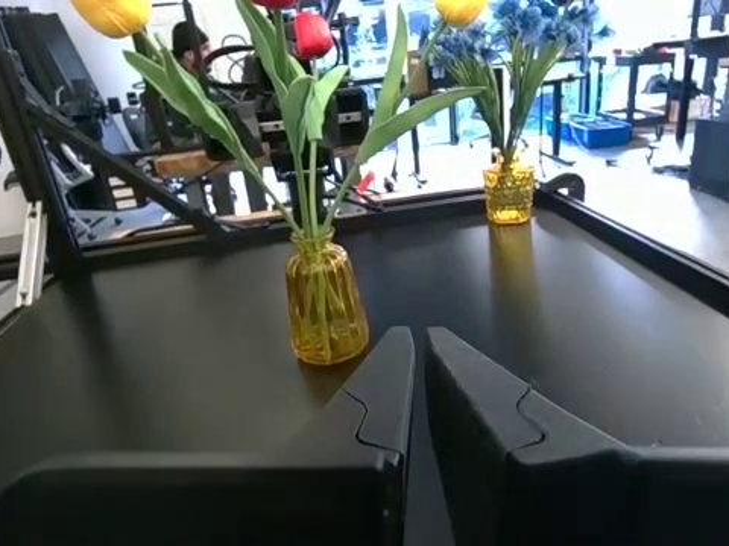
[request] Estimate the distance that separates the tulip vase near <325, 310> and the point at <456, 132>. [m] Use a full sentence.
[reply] The tulip vase near <325, 310> and the point at <456, 132> sit about 4.190 metres from each other.
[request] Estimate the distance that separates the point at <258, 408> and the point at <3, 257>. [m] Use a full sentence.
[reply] The point at <258, 408> and the point at <3, 257> sit about 0.638 metres from each other.
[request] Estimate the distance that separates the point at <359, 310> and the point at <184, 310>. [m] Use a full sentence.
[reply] The point at <359, 310> and the point at <184, 310> sit about 0.245 metres from each other.
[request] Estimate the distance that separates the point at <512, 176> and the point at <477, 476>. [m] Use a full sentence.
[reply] The point at <512, 176> and the point at <477, 476> sit about 0.657 metres from each other.
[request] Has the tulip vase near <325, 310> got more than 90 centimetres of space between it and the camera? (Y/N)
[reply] N
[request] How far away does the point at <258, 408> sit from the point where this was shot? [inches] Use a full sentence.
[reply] Measured from the camera, the point at <258, 408> is 14.7 inches away.
